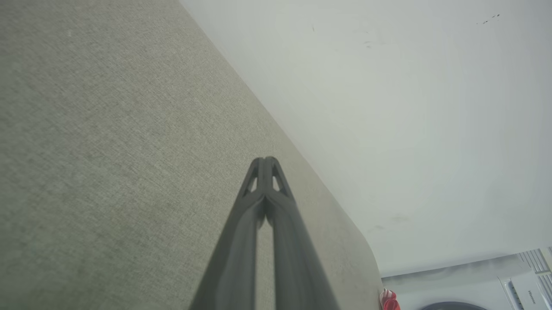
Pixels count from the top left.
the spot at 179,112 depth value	0.227m
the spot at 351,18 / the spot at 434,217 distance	0.835m
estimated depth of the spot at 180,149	0.208m
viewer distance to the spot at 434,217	0.844m
